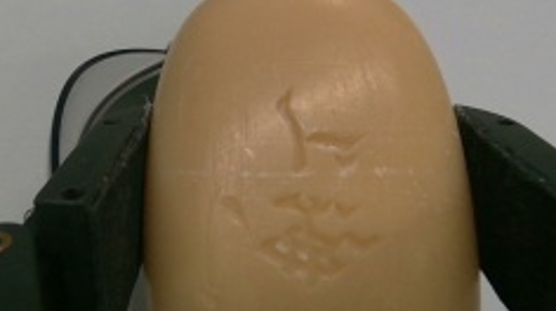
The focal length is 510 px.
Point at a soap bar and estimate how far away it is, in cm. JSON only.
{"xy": [312, 241], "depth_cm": 7.2}
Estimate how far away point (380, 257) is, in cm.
7.2
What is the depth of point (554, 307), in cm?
6.9
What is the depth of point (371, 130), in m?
0.077
